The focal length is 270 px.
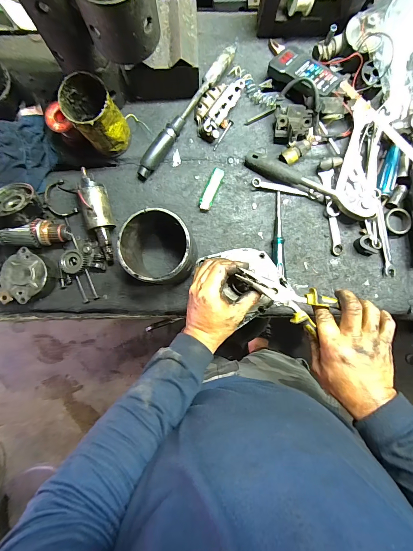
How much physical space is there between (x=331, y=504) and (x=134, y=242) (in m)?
0.403

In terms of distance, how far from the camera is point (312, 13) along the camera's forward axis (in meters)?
0.472

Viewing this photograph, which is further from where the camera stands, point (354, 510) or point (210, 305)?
point (210, 305)

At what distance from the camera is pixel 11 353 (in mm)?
1298

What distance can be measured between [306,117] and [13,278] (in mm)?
579

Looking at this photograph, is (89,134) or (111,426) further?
(89,134)

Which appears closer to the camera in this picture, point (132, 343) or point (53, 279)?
point (53, 279)

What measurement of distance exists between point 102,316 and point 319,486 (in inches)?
17.16

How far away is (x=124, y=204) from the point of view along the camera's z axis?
51.2cm

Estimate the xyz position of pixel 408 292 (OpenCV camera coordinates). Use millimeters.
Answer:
(365, 31, 488)

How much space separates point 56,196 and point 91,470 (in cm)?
44.9

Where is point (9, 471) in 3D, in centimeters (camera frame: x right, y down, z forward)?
(-89.0, 88.5, 122.1)

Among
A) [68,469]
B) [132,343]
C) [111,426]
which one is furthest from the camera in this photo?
[132,343]

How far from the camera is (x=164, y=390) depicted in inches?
13.47

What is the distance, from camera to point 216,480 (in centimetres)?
22.1

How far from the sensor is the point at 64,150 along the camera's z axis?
0.506 metres

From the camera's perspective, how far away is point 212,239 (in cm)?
50.6

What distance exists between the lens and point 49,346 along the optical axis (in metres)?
1.300

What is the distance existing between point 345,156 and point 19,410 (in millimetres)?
1649

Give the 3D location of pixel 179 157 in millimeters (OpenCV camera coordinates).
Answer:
(-51, -219, 505)

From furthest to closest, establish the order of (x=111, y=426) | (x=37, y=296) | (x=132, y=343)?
1. (x=132, y=343)
2. (x=37, y=296)
3. (x=111, y=426)

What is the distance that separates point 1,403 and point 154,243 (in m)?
1.348

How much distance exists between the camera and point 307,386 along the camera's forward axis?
0.518 meters
